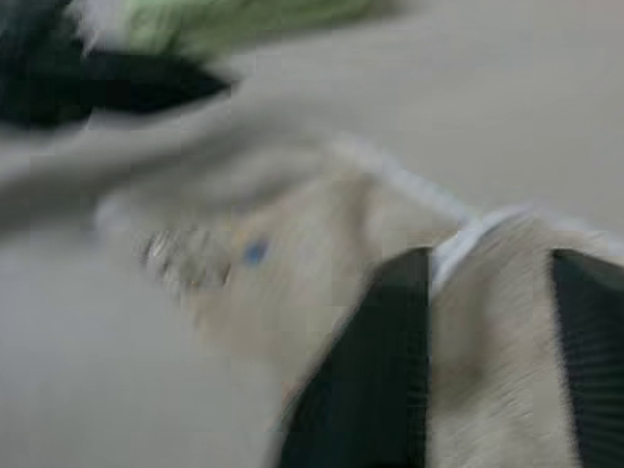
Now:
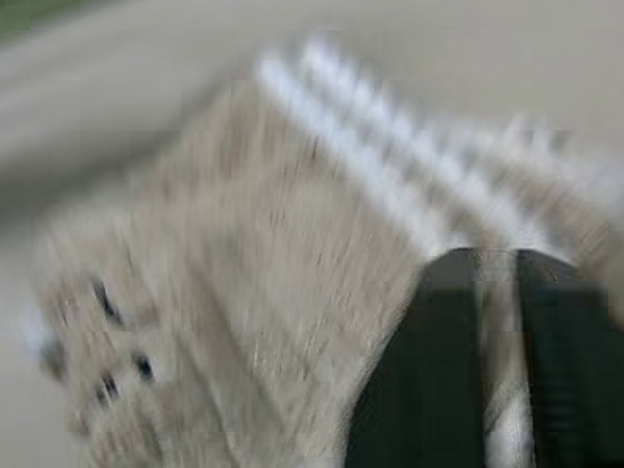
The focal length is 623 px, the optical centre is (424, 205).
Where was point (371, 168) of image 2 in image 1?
moved
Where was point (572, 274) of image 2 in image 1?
on the gripper
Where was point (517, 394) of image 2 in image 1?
[552, 375]
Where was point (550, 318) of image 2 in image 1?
on the gripper
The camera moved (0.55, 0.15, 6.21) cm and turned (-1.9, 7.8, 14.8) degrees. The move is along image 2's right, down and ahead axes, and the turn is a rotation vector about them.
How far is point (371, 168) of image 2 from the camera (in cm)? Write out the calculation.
In image 1: it moved, so can't triangulate
Depth by eye: about 15.9 cm
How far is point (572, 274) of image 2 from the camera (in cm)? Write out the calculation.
In image 1: it moves with the camera, so can't triangulate
Depth by eye: about 8.4 cm
